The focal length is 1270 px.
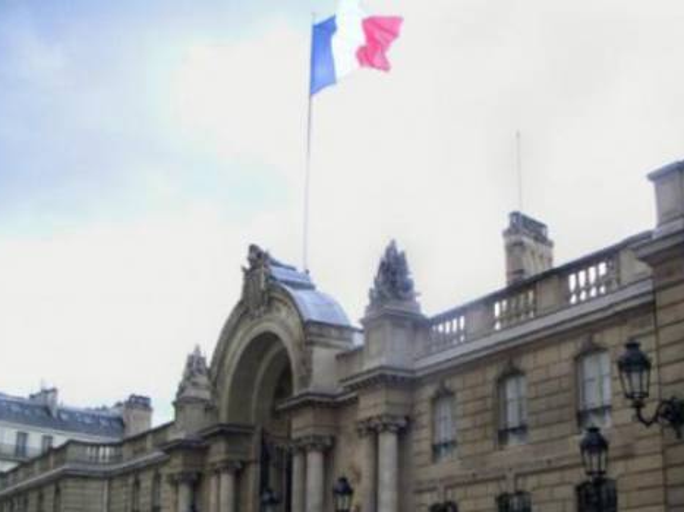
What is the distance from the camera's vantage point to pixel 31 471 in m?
64.7

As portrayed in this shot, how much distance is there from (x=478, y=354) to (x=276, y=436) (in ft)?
44.1

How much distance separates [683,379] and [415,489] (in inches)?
433

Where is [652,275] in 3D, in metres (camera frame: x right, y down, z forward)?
(6.01, 0.38, 24.46)

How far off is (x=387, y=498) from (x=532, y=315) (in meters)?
6.59

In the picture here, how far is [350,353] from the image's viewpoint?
118 ft

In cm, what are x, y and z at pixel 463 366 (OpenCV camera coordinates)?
(297, 271, 3104)

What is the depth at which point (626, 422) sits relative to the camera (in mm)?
25656

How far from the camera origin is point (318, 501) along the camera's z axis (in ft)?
117

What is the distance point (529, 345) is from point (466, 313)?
3223mm

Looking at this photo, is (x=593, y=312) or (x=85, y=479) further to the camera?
(x=85, y=479)

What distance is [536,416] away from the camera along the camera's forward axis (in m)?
28.3

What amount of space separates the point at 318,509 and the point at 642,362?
56.3 feet

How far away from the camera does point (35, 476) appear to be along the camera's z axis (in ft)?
207

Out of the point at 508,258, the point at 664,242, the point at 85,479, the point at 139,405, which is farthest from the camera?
the point at 139,405

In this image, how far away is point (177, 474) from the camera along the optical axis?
45197 millimetres

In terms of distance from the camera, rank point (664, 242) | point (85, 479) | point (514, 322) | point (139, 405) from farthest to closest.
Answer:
point (139, 405) → point (85, 479) → point (514, 322) → point (664, 242)

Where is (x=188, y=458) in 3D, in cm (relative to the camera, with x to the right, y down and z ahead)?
(-542, 715, 4497)

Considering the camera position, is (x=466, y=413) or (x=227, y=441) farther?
(x=227, y=441)

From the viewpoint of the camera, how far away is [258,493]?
42.0 m

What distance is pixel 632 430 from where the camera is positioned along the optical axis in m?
25.5

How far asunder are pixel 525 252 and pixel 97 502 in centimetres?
2844
